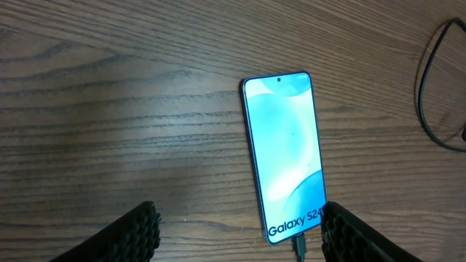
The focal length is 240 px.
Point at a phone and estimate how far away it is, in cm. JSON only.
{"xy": [279, 108], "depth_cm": 22.2}
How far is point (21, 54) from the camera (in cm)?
15.5
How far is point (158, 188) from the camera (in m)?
0.191
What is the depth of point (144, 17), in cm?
18.3
